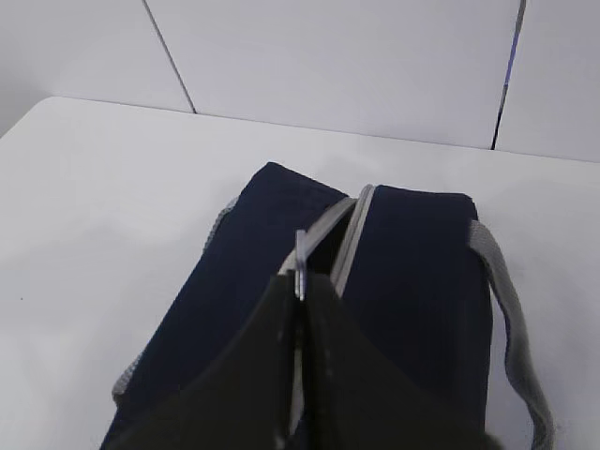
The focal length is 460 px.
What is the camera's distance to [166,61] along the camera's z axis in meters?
0.601

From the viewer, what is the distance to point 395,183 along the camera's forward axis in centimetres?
51.8

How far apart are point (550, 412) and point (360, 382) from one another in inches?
13.84

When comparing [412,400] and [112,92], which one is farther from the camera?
[112,92]

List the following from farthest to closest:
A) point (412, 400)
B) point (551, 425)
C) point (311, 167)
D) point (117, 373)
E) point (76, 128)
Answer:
point (76, 128)
point (311, 167)
point (117, 373)
point (551, 425)
point (412, 400)

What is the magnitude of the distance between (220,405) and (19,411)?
0.475 m

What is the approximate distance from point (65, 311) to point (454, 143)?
1.542 feet

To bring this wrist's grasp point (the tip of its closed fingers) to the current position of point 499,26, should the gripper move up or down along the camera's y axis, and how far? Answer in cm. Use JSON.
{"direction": "up", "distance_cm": 18.4}

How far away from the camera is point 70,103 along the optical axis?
30.04 inches

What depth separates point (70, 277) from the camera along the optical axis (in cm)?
52.3

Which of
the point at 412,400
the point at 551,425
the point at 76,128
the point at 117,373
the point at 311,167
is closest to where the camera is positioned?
the point at 412,400

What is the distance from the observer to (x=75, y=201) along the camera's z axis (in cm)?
60.7

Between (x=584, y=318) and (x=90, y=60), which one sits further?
(x=90, y=60)

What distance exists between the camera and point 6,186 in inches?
25.88

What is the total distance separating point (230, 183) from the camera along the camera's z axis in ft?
1.878

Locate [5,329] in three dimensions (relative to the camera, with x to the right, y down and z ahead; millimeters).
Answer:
(-317, 130, 495)

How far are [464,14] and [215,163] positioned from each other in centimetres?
33.9

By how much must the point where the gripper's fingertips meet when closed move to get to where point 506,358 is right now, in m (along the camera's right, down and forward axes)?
(0.168, 0.097, 0.256)

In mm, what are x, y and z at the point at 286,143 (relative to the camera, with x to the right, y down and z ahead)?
(-20, -83, 598)

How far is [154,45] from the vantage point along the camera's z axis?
1.912 ft

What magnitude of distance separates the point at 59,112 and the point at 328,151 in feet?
1.548

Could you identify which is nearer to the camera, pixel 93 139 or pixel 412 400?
pixel 412 400

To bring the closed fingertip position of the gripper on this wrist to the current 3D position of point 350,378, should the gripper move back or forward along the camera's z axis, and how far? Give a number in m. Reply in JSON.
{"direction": "back", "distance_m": 0.048}

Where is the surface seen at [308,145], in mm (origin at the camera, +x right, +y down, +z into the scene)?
(9, -79, 587)

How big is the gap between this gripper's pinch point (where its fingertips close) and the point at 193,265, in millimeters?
399

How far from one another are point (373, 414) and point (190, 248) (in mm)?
474

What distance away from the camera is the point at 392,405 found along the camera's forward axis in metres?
0.065
